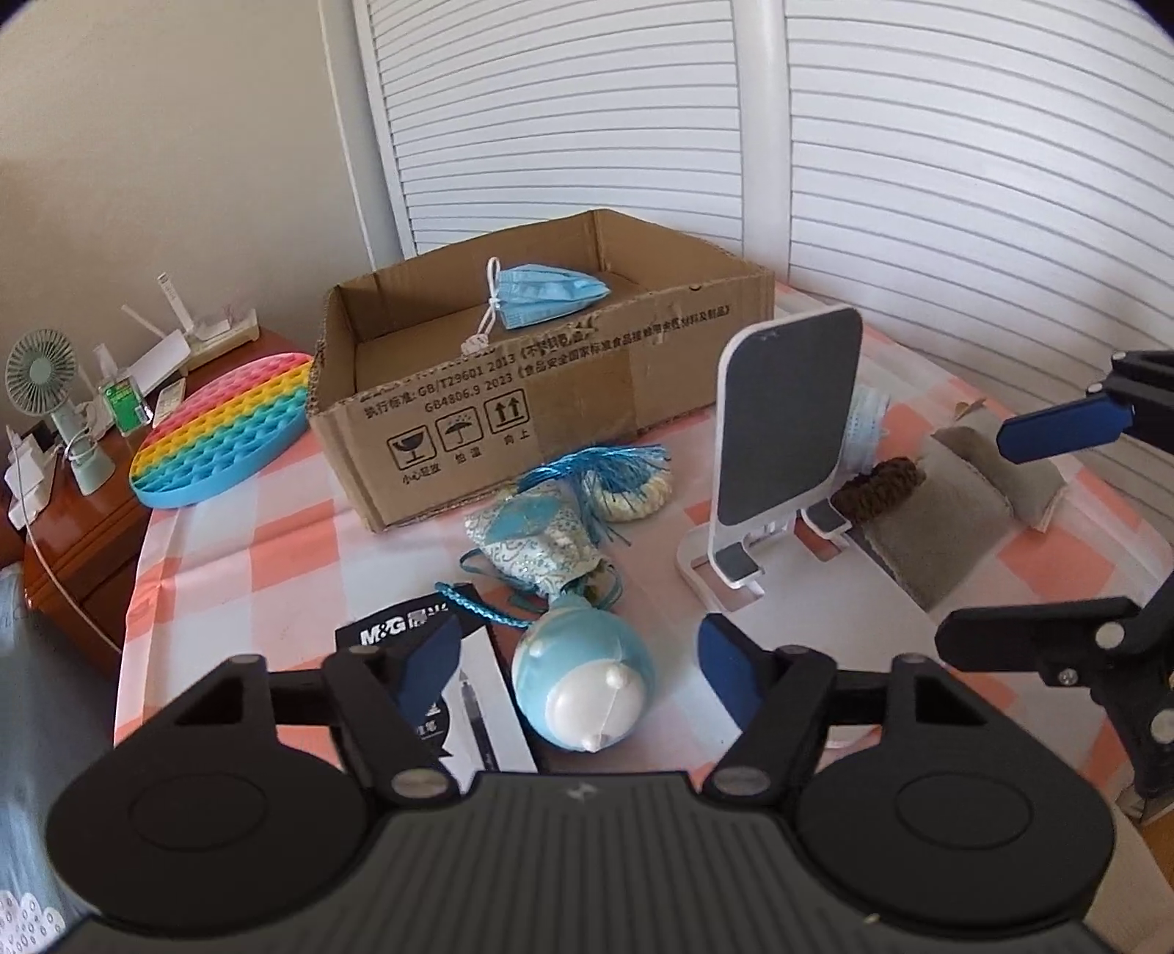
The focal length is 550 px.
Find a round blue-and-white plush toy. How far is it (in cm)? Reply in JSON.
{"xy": [585, 671], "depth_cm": 15.6}
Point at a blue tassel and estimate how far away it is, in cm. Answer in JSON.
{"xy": [621, 468], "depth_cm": 26.8}
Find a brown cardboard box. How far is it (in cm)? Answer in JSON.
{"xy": [422, 428], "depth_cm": 24.6}
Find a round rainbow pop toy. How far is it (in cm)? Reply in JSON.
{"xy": [246, 415], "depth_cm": 37.7}
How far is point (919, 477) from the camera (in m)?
0.211
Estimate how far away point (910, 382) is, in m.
0.315
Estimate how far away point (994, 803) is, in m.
0.042
